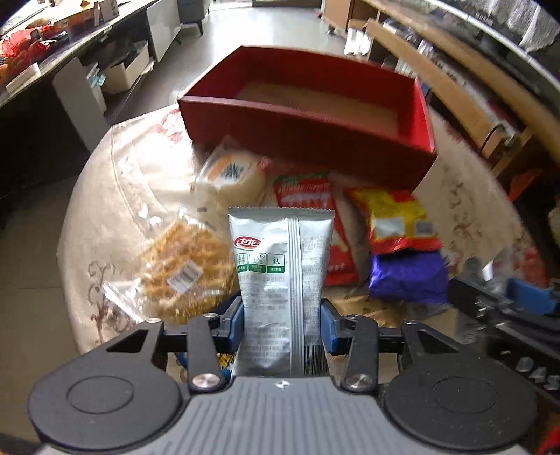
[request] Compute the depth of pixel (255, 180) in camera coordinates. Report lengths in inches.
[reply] 8.6 in
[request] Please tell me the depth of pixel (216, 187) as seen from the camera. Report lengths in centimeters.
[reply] 21.1 cm
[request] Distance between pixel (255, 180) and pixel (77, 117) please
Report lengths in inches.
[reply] 17.6 in
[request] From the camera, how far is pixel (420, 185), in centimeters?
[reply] 27.3 cm
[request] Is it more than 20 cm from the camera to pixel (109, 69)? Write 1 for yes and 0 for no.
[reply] 1
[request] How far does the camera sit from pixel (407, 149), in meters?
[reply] 0.210 m
